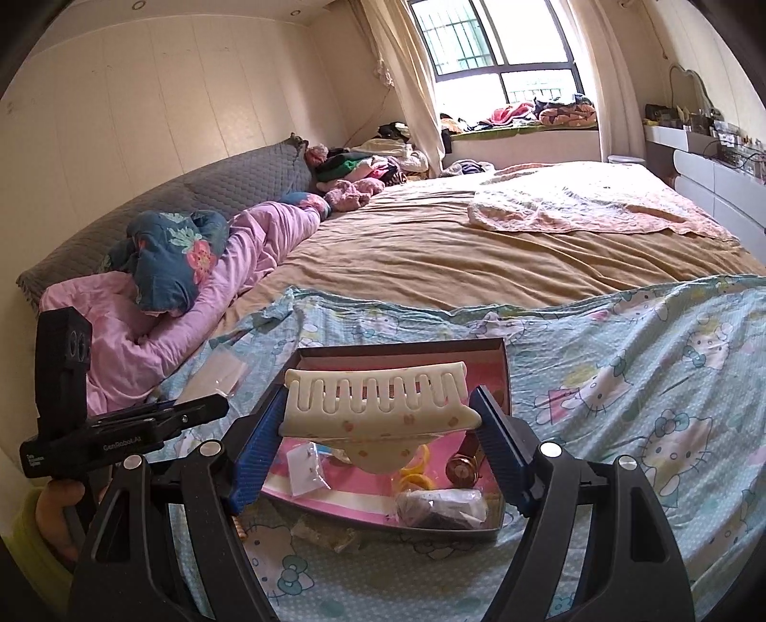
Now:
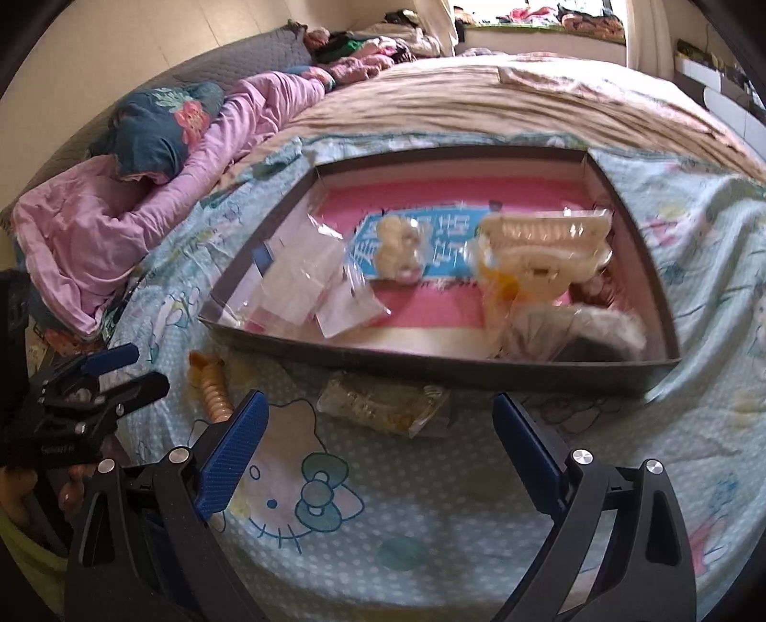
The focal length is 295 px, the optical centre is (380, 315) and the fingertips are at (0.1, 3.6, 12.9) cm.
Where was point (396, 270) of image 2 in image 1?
[341, 456]
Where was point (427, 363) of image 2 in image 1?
[348, 519]
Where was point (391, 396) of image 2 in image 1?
[330, 530]
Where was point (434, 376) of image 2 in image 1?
[352, 524]
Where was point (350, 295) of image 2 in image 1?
[309, 471]
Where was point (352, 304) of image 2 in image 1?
[312, 475]
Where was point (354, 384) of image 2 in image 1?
[311, 522]
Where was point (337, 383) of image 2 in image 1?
[302, 521]
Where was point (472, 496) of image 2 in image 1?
[371, 585]
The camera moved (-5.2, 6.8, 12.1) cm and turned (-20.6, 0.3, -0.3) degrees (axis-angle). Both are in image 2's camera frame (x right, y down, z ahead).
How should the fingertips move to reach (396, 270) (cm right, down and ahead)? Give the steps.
Match in image 1: (341, 456)
Lens distortion: too large to triangulate
Depth ~ 19.0 cm
Right of the camera = (x - centre x) * depth / focal length = (396 - 380) * 19.0 / 295 = 1.0 cm
Down from the camera = (y - centre y) * depth / focal length = (270 - 315) * 19.0 / 295 = -2.9 cm
From the fingertips = (right, down, depth) - fingertips = (1.0, -2.9, 19.0) - (0.1, 3.6, 12.9) = (0.9, -6.5, 6.1) cm
Between the fingers? no
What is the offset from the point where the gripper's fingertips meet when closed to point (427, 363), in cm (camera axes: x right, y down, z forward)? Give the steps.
Match in image 1: (348, 519)
Lens distortion: too large to triangulate
Depth ~ 12.7 cm
Right of the camera = (x - centre x) * depth / focal length = (427 - 380) * 12.7 / 295 = 2.0 cm
Down from the camera = (y - centre y) * depth / focal length = (363 - 315) * 12.7 / 295 = 2.1 cm
From the fingertips = (right, down, depth) - fingertips = (2.0, 2.1, 12.7) - (0.1, 3.6, 12.9) = (1.9, -1.5, -0.2) cm
Between the fingers? maybe
